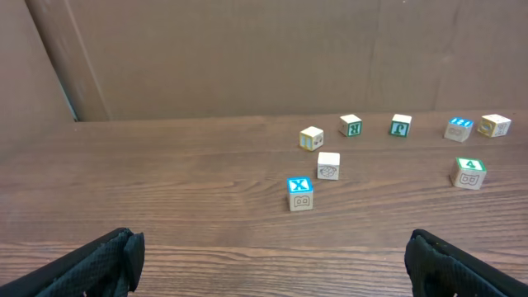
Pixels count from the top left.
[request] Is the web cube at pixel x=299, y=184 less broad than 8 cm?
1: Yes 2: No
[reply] 1
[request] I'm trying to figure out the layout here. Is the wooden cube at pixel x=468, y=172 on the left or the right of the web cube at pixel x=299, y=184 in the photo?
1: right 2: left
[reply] 1
